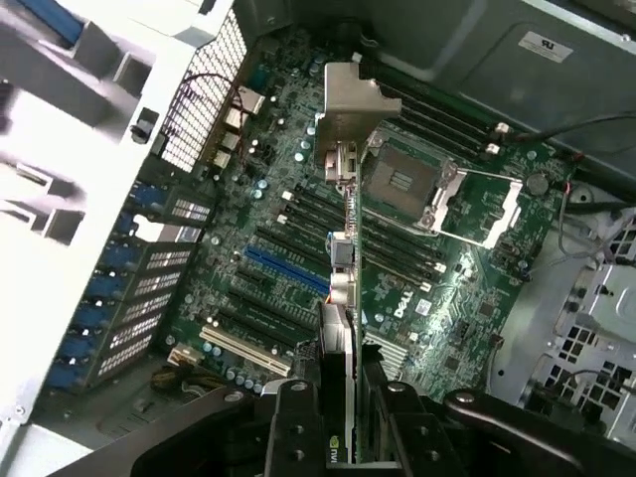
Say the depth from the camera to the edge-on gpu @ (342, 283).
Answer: Looks like 0.157 m.
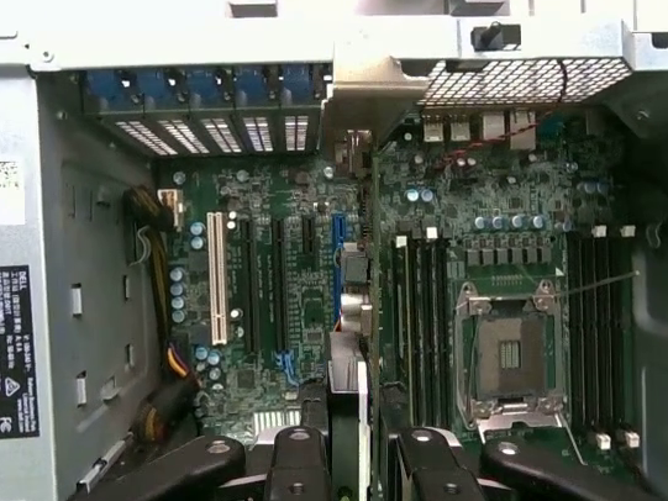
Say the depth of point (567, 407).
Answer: Looks like 0.343 m.
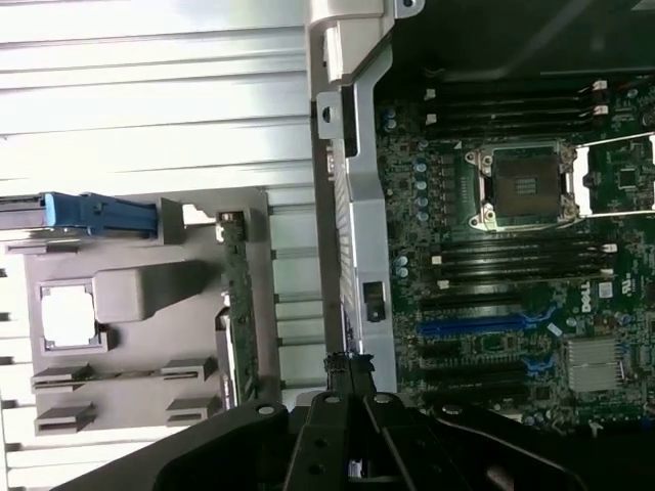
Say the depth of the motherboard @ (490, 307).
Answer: Looks like 0.346 m.
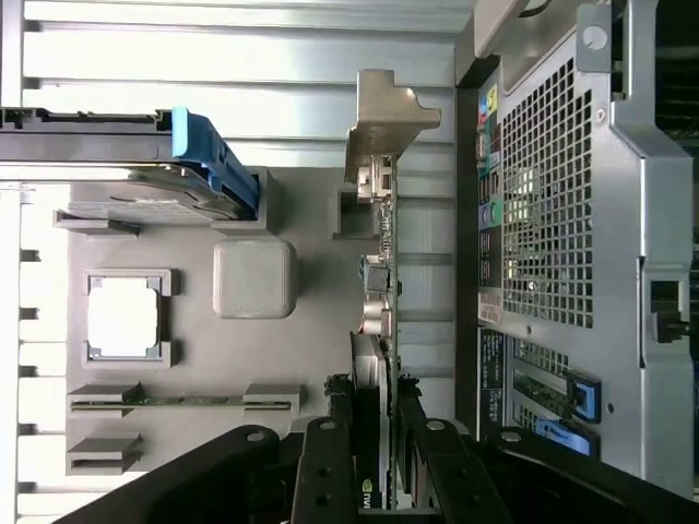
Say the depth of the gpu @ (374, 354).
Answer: Looks like 0.147 m.
